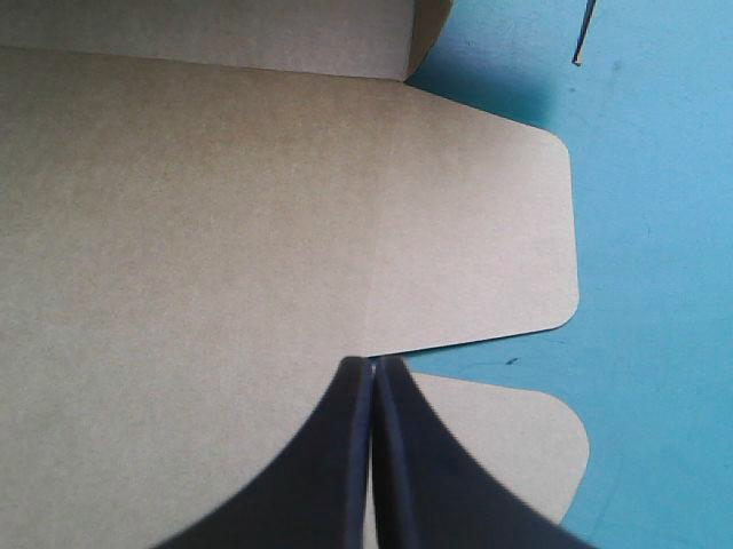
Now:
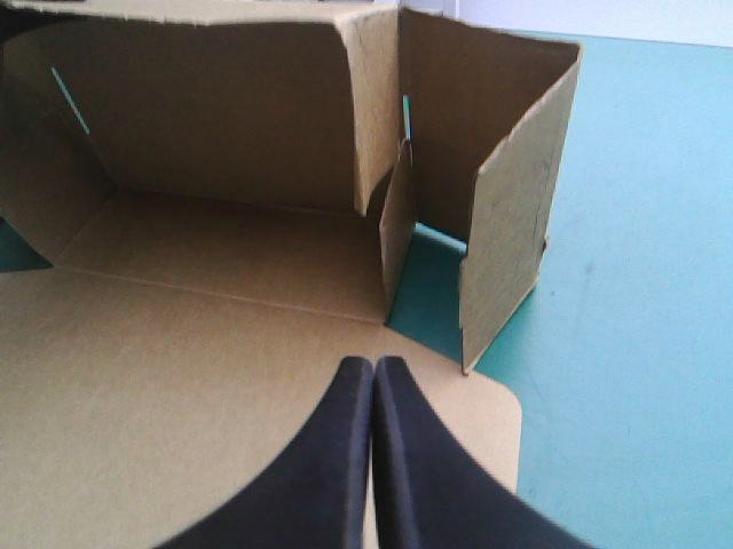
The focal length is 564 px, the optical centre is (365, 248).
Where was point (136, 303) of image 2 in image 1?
[79, 83]
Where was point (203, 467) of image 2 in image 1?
[161, 254]
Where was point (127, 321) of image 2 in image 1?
[69, 102]
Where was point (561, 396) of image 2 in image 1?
[575, 195]
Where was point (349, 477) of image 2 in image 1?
on the gripper
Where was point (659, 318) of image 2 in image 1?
[691, 119]
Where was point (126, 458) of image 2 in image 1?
[70, 242]
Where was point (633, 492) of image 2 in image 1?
[649, 291]
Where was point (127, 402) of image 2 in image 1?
[70, 185]
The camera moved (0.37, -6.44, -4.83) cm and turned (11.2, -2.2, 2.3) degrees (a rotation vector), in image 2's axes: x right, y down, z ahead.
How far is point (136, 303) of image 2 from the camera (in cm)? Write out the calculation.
Match in image 1: (79, 83)
Lens distortion: small
Without the rotation = (79, 83) rotated by (-11.2, 2.2, -2.3) degrees = (111, 210)
Shift in y = 210 - 303 = -93 px
Pixels from centre = 210 - 248 = -38 px
Depth = (focal length * move down - pixels from centre * move ahead) / shift = (564 * (-6.44) - (-38) * (-4.83)) / (-93) = (-3632.16 - 183.54) / (-93) = -3815.7 / (-93) = 41.0 cm
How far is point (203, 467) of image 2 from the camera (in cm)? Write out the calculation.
Match in image 1: (161, 254)
Lens distortion: small
Without the rotation = (161, 254) rotated by (-11.2, 2.2, -2.3) degrees = (184, 373)
Shift in y = 373 - 467 = -94 px
Pixels from centre = 373 - 248 = 125 px
Depth = (focal length * move down - pixels from centre * move ahead) / shift = (564 * (-6.44) - 125 * (-4.83)) / (-94) = (-3632.16 - (-603.75)) / (-94) = -3028.41 / (-94) = 32.2 cm
